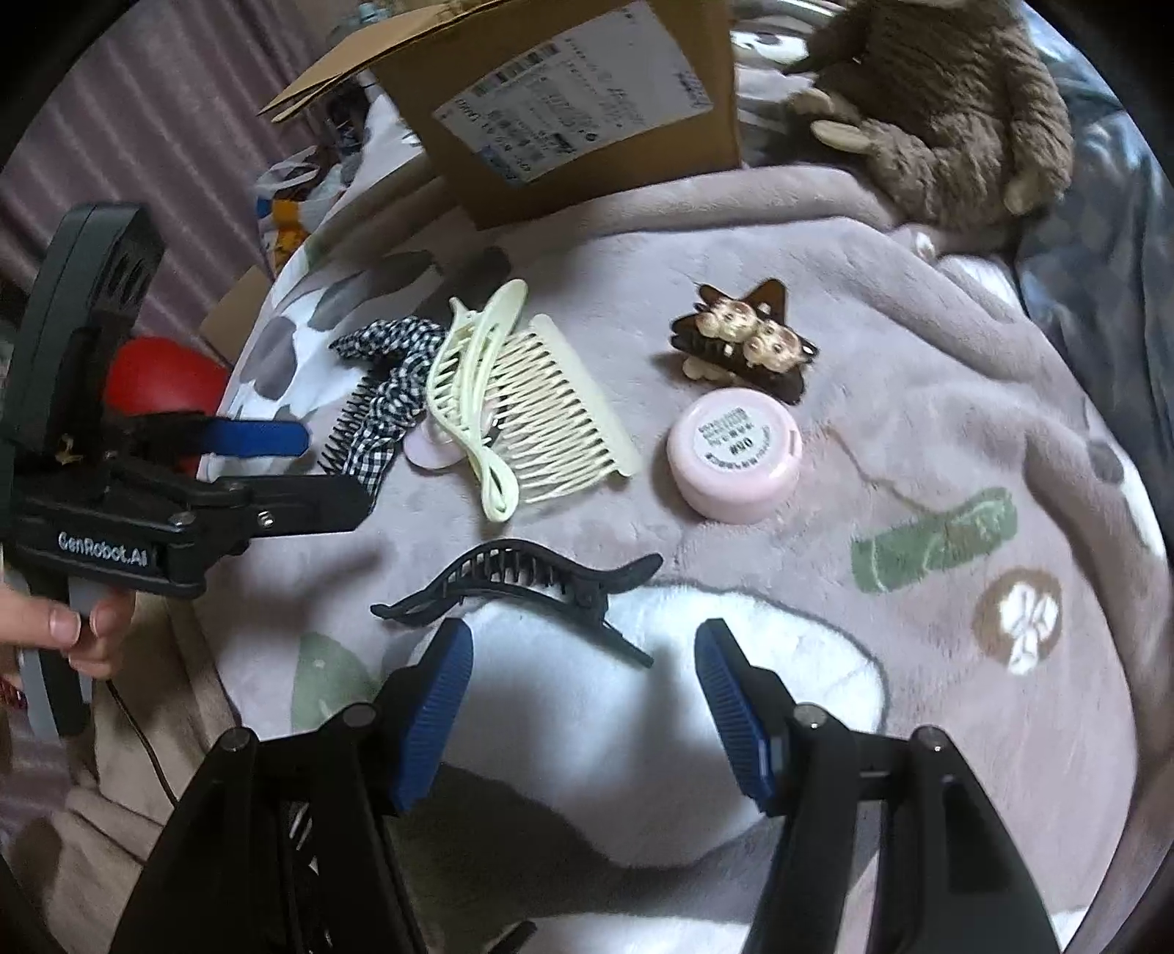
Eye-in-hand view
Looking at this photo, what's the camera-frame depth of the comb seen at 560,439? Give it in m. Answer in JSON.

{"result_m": 0.168}

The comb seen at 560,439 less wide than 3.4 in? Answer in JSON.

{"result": true}

